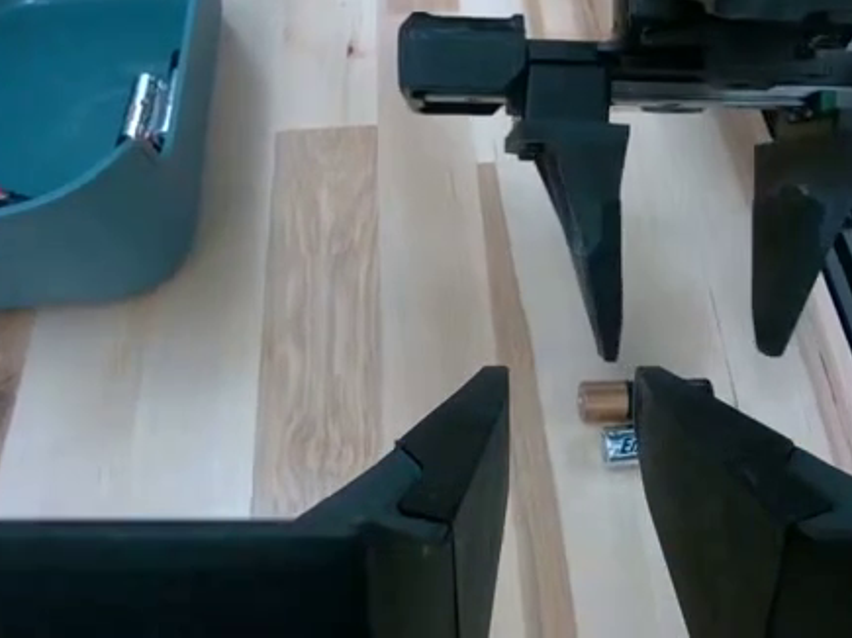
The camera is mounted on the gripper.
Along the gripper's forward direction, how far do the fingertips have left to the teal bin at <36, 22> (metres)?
0.239 m
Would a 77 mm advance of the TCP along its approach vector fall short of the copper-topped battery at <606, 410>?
yes
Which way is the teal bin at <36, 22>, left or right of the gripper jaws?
left
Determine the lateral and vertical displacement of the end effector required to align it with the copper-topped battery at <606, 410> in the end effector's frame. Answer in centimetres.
right: 2.5 cm / down: 6.4 cm
